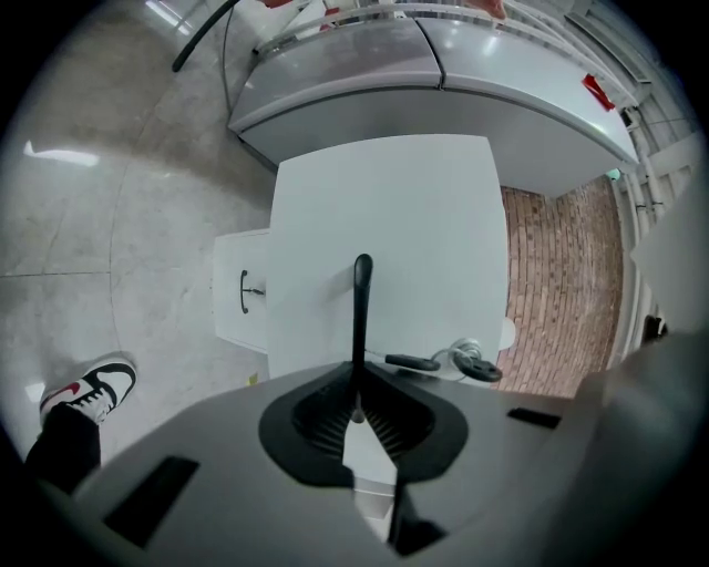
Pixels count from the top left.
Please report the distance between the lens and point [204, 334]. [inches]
17.9 inches
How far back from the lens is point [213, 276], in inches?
19.4 inches
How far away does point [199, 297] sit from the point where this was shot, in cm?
44.7 centimeters
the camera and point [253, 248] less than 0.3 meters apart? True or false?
False
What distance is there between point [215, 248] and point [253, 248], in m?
0.214 meters
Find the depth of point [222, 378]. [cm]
50.4 centimeters
